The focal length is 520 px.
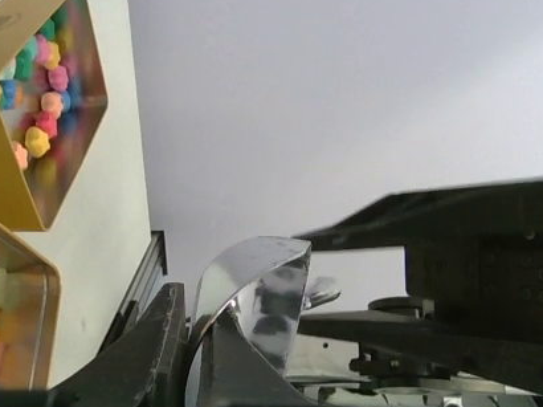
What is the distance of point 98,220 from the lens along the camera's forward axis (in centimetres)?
60.2

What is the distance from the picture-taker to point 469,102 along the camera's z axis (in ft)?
2.79

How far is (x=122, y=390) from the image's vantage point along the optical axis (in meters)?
0.07

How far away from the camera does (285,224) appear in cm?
93.5

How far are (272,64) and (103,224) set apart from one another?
0.37 meters

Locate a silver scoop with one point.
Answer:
[258, 296]

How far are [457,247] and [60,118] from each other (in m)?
0.36

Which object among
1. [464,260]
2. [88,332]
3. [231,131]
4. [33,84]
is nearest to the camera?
[464,260]

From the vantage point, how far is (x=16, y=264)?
0.34 meters

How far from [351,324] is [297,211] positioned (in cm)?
66.7

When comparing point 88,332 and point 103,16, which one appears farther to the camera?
point 103,16

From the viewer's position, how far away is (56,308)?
0.35m

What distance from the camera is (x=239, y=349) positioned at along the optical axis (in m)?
0.10

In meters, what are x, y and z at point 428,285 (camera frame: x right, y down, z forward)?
(0.085, 0.045, 0.294)

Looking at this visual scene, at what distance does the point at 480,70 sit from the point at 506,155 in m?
0.15

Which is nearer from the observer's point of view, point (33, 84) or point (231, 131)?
point (33, 84)

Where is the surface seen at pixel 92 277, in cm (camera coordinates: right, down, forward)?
(-20.7, 8.5, 57.9)

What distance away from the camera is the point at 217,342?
0.320 feet
